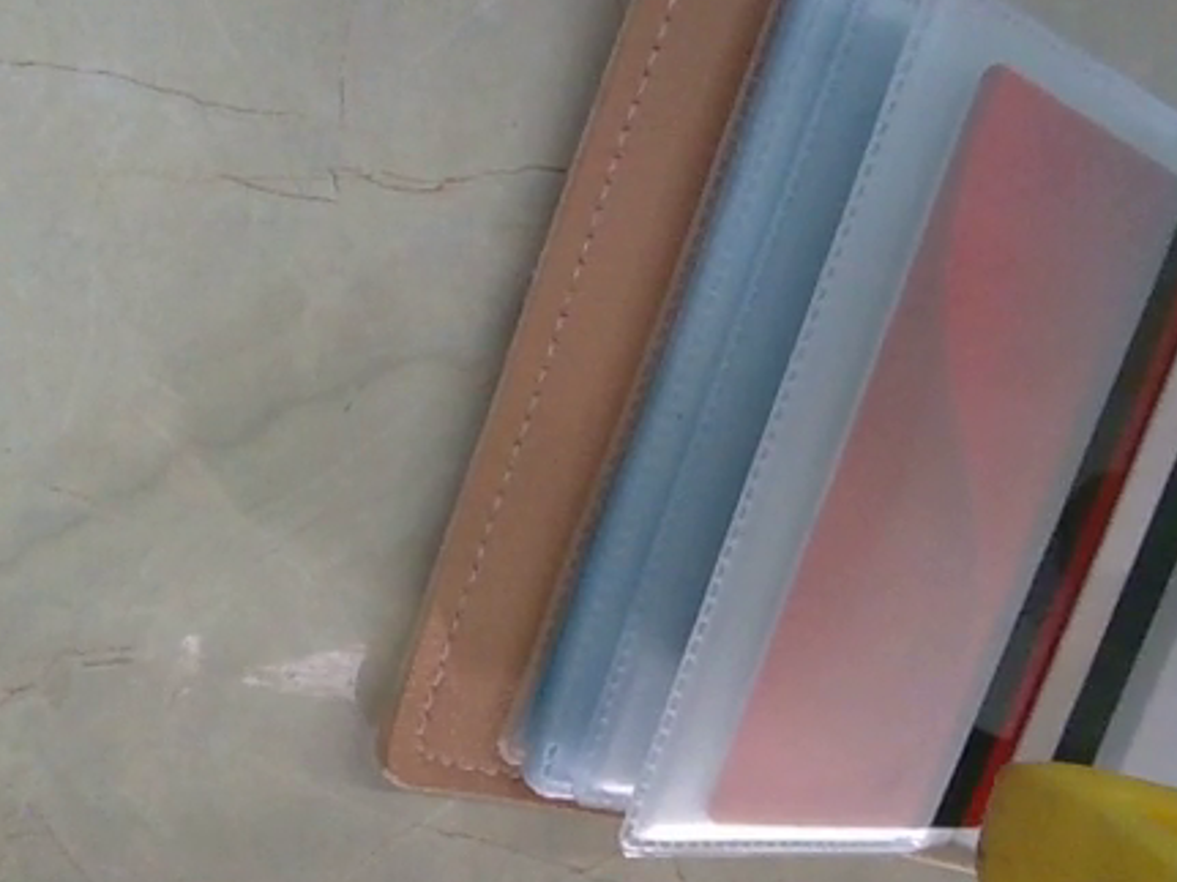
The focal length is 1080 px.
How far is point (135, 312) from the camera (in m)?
0.112
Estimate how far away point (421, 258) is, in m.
0.118
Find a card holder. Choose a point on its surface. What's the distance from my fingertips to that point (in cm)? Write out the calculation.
Where the fingertips would meet: pixel (463, 824), depth ≈ 9.3 cm
Card holder: pixel (806, 116), depth ≈ 11.6 cm
Forward = object depth - fingertip depth = 11.6 - 9.3 = 2.3 cm
Right of the fingertips ≈ 3.7 cm
Down from the fingertips ≈ -6.8 cm
Distance = √(forward² + right² + down²) = √(2.3² + 3.7² + (-6.8)²) = 8.1 cm
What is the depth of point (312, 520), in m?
0.121
